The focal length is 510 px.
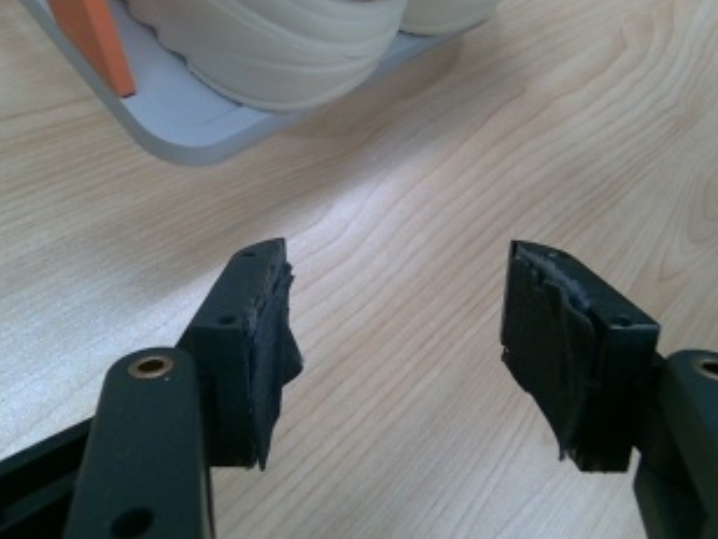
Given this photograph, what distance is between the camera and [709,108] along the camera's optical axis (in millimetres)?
373

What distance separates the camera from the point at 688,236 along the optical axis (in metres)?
0.299

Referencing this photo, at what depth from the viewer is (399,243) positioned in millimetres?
215

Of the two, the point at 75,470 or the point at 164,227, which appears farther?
the point at 164,227

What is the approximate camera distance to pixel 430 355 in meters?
0.200

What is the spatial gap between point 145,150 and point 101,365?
0.264ft

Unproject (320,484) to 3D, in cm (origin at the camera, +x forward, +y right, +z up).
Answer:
(16.4, -1.3, -7.0)

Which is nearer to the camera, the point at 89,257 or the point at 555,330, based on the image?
the point at 555,330

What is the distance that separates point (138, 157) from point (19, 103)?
0.043 meters

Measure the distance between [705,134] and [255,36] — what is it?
33.3 cm

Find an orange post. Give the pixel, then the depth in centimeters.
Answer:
(92, 31), 16.3 centimeters

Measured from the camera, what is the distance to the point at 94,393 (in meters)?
0.149

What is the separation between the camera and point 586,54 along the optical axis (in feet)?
1.095

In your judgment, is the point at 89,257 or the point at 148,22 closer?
the point at 89,257

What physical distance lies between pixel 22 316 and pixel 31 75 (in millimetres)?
91

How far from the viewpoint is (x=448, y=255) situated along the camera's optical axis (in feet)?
0.731

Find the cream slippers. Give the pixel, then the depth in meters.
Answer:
[283,40], 0.170 meters

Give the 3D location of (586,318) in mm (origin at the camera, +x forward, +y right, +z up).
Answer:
(79, 35, -8)

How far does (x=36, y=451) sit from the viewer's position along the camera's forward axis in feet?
0.215
